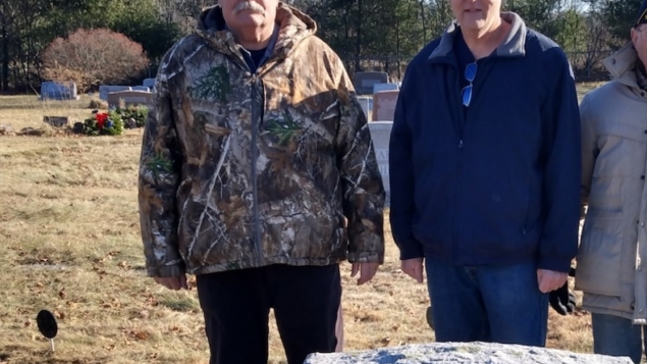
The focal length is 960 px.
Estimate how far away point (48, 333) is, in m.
5.270
